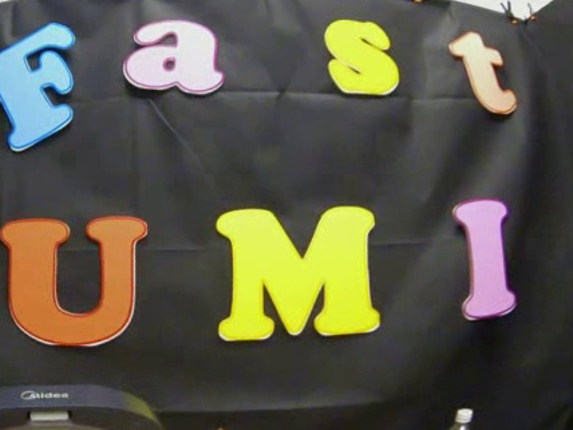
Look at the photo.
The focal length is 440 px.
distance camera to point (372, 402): 83.7 centimeters
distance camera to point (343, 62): 96.4 centimeters
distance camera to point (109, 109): 83.4 centimeters
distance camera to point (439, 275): 90.8 centimeters
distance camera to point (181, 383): 76.4 centimeters
